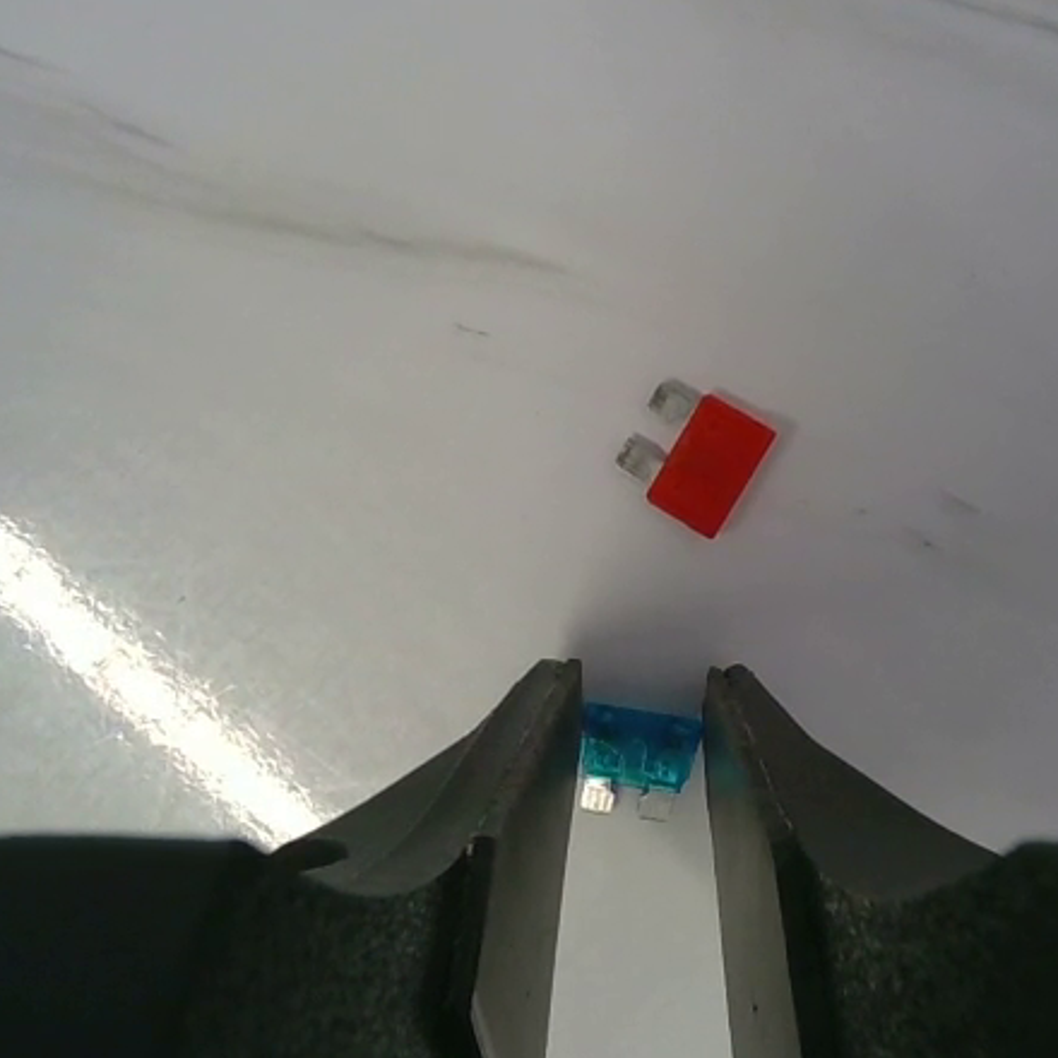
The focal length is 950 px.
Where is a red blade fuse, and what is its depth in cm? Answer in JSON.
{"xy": [696, 479], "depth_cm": 14.3}
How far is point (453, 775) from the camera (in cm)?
9.4
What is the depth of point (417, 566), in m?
0.149
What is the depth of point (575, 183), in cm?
13.6
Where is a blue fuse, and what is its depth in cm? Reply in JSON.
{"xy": [633, 749], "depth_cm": 15.1}
